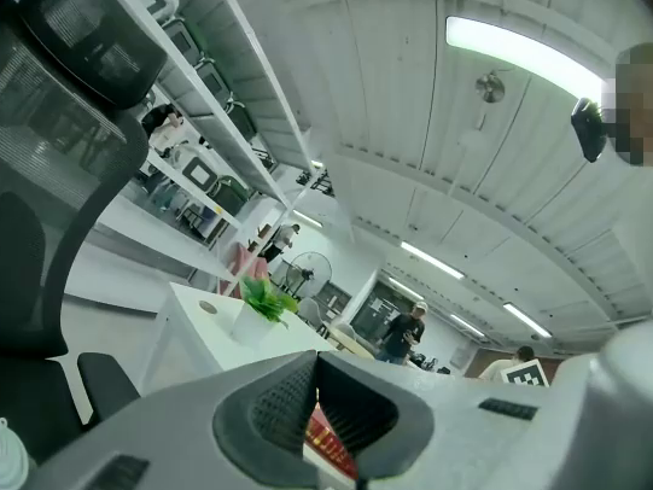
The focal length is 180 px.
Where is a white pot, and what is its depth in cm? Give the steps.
Pixel: (252, 327)
Edge pixels: (236, 318), (265, 336)
Span in the image = sqrt((265 - 236)**2 + (336 - 318)**2) = 34 px
Actual span ~ 8.4 cm
Distance from the camera = focal length * actual span / span in the image = 180 * 8.4 / 34 = 44.5 cm
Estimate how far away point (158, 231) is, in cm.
106.7
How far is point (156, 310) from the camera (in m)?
1.038
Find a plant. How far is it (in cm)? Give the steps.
Pixel: (257, 293)
Edge pixels: (242, 280), (282, 310)
Span in the image = sqrt((282 - 242)**2 + (310 - 280)**2) = 50 px
Actual span ~ 12.5 cm
Distance from the camera = focal length * actual span / span in the image = 180 * 12.5 / 50 = 45.0 cm
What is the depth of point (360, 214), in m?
4.011
